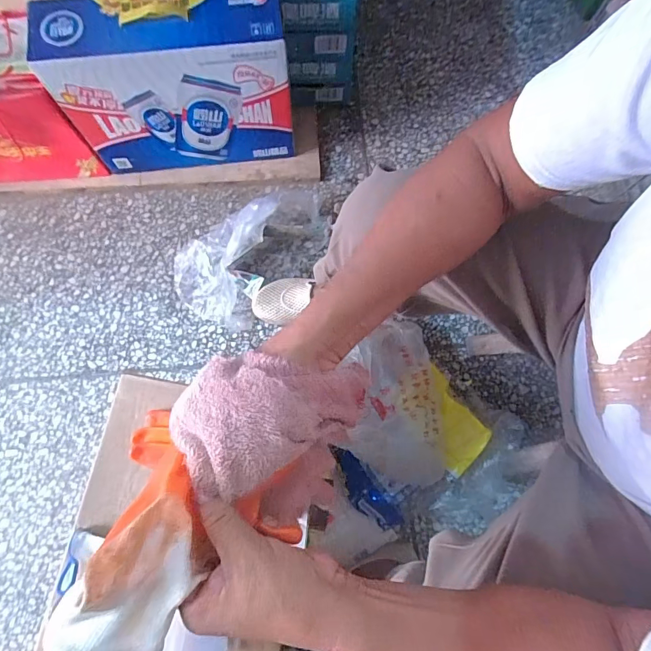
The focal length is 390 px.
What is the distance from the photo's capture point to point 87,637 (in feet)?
0.64

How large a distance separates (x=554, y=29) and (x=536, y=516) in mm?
1242

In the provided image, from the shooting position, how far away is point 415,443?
2.198 feet

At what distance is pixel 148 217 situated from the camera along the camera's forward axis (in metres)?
0.90

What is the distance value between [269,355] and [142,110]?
71.0 cm

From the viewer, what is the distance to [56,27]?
67.8 centimetres

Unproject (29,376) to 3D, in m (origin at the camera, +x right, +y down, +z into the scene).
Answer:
(-0.620, 0.111, 0.800)

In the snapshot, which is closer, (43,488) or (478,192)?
(478,192)

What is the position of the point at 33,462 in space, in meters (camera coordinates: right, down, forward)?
(-0.586, 0.278, 0.755)

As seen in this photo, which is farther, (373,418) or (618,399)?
(373,418)

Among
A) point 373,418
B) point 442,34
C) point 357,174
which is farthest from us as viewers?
point 442,34

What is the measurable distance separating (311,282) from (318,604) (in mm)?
626

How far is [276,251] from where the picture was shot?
865 mm

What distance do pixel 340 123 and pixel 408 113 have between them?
0.17 meters

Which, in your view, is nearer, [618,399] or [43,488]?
[618,399]

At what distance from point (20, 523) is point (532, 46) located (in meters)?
1.61

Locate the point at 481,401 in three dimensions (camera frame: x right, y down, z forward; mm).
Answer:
(312, 156, 773)

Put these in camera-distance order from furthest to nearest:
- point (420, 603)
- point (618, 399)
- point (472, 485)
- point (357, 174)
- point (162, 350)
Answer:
point (357, 174) > point (162, 350) > point (472, 485) > point (618, 399) > point (420, 603)

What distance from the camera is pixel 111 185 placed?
90.8 centimetres

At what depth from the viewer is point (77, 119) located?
758 millimetres

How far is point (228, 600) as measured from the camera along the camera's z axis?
21.2 cm

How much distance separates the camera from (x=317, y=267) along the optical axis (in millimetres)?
629

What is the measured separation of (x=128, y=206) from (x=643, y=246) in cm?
95.4
